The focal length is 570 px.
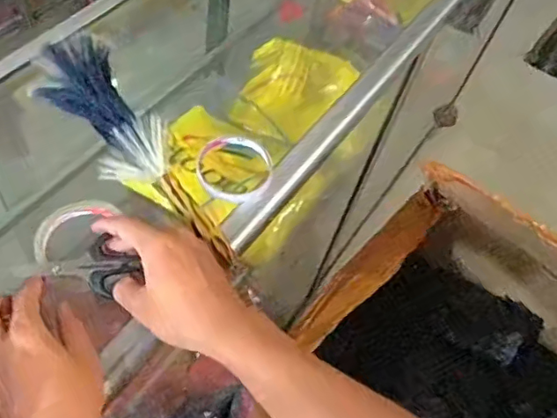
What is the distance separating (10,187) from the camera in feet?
5.647

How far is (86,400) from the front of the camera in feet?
1.389

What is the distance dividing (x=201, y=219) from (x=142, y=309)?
11.9 centimetres

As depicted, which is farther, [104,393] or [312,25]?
[312,25]

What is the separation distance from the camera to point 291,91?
909 millimetres

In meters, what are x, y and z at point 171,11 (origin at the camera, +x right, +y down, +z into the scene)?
(-0.190, -0.347, 0.960)

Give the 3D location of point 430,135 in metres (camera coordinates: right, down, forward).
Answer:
(0.554, -0.276, 2.115)

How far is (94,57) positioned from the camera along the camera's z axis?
610 mm

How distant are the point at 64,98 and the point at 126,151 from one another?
0.401 feet

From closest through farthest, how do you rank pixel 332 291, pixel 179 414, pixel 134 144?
1. pixel 134 144
2. pixel 332 291
3. pixel 179 414

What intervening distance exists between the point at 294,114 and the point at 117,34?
33.4 cm

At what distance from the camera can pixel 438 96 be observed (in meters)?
2.055

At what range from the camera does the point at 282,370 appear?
429 mm

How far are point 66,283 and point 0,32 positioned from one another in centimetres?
160.8

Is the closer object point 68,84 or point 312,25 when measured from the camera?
point 68,84

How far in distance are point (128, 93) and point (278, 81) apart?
0.275 m

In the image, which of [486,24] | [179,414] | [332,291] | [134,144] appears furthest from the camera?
[486,24]

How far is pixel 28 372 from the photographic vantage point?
0.402 m

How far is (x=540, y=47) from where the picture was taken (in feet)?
8.368

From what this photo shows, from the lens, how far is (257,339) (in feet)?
1.433

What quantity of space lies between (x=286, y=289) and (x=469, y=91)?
1.081m

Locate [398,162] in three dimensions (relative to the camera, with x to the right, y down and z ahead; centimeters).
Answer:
(43.9, -17.8, 213.9)
